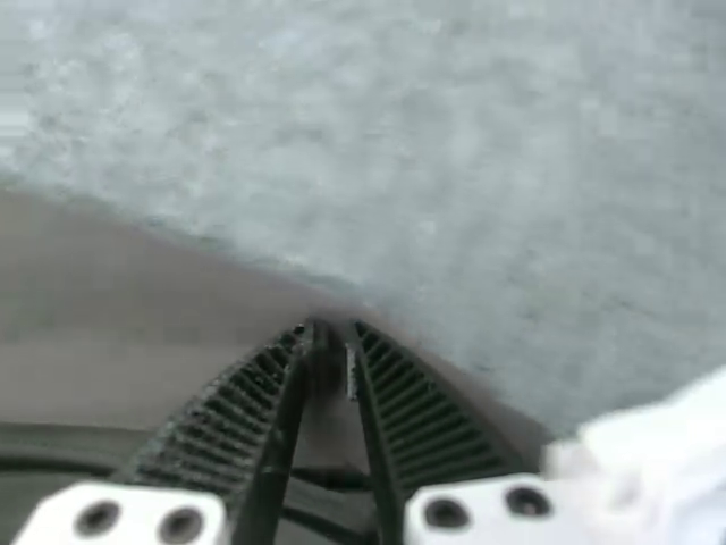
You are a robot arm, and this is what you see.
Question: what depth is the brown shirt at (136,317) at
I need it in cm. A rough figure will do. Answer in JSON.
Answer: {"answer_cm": 13}

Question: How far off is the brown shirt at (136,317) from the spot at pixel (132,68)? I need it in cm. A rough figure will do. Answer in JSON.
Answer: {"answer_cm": 6}

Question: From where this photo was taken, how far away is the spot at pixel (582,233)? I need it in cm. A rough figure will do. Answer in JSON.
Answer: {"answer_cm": 14}

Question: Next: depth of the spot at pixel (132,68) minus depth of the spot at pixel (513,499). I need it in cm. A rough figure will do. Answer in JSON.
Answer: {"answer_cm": 5}

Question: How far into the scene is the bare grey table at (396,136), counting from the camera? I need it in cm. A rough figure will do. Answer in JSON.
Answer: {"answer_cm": 13}

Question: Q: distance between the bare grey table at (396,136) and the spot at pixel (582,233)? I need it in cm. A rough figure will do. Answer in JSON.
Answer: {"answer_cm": 6}

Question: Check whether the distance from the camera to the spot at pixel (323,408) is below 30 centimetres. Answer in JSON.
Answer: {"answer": true}

